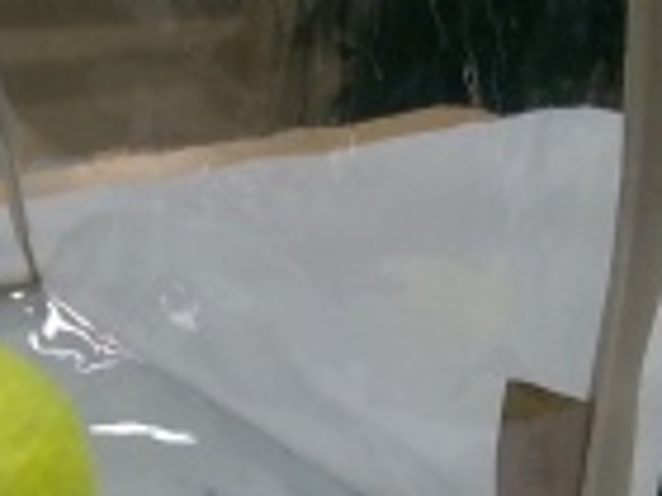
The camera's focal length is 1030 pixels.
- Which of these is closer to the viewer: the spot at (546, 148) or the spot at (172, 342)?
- The spot at (546, 148)
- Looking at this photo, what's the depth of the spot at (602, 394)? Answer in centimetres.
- ~22.6 cm
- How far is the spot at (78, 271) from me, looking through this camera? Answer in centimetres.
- ~41.3 cm
